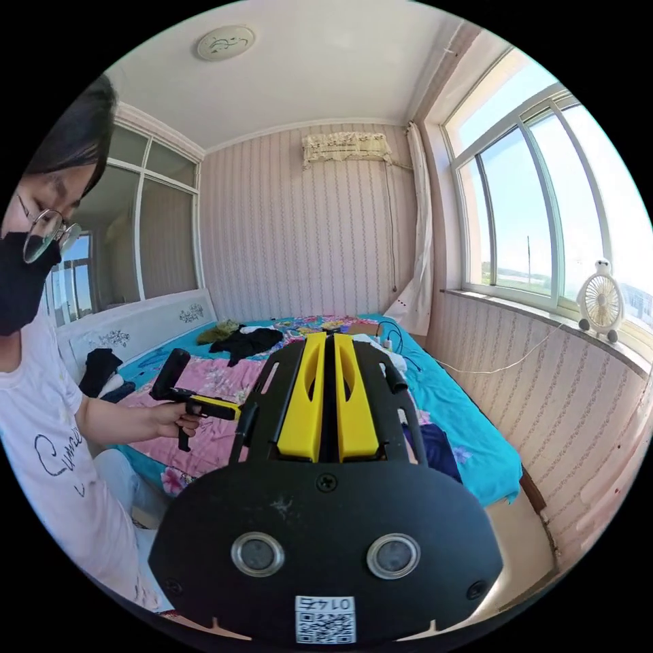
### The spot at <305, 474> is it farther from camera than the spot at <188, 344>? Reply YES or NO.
NO

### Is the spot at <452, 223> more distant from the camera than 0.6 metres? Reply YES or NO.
YES

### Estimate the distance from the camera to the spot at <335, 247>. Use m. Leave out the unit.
2.04

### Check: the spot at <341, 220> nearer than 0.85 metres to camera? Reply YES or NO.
NO

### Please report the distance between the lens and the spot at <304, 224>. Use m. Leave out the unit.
1.95

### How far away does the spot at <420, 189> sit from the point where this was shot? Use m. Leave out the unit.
1.57

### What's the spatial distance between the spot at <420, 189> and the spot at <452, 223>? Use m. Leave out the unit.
0.52

